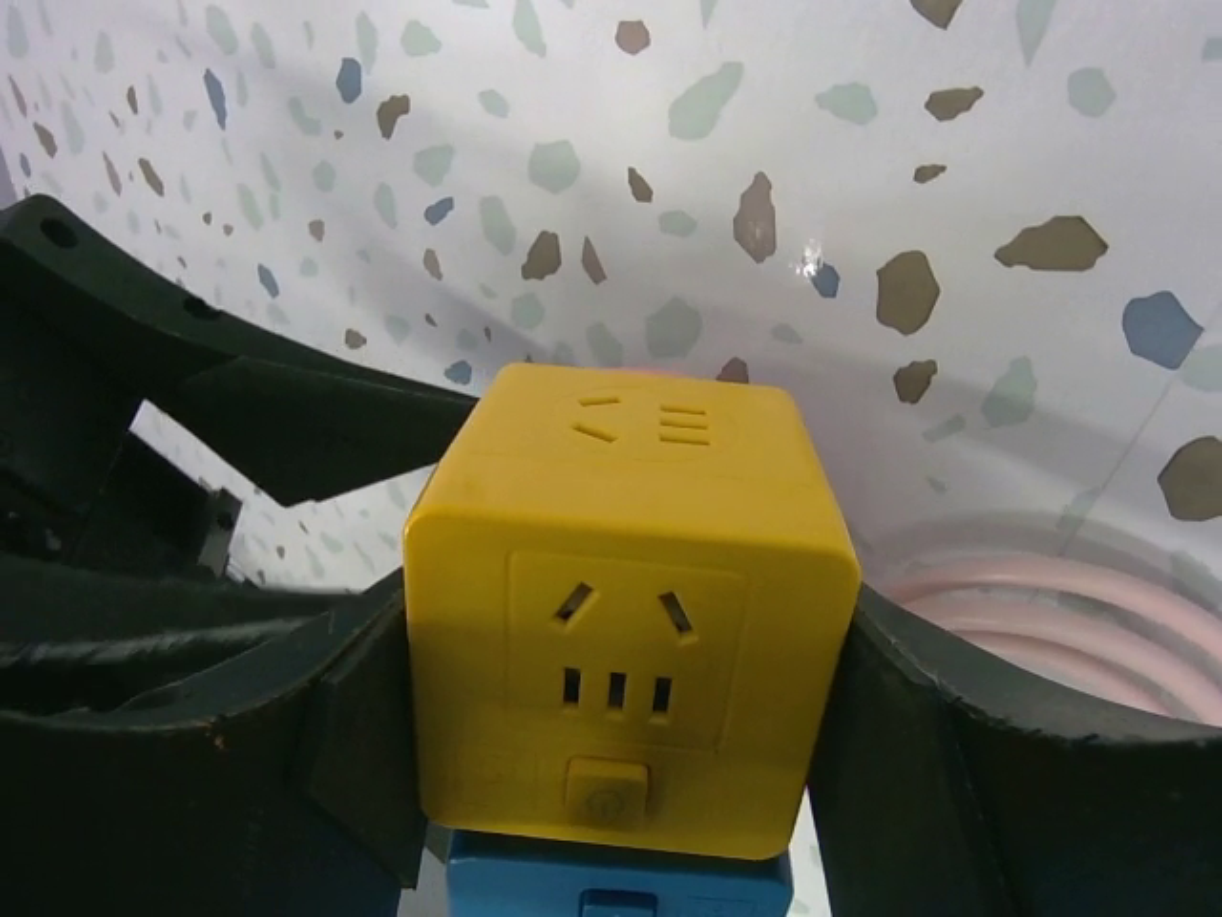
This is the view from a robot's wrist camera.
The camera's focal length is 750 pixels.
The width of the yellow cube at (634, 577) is 6 cm.
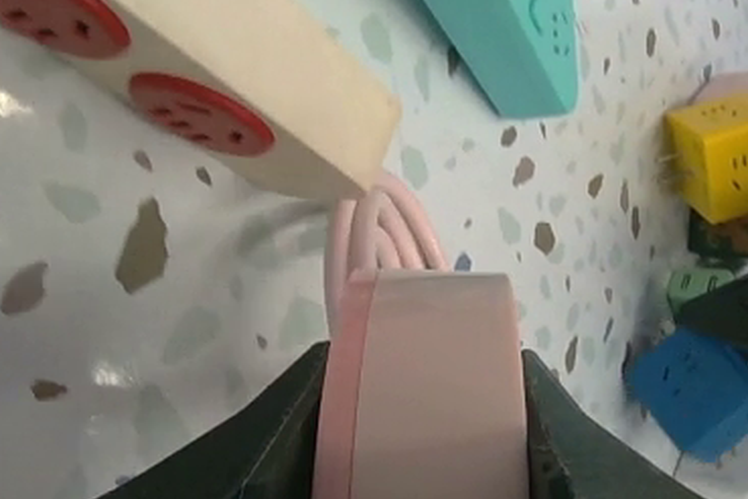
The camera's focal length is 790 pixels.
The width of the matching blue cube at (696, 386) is 6 cm.
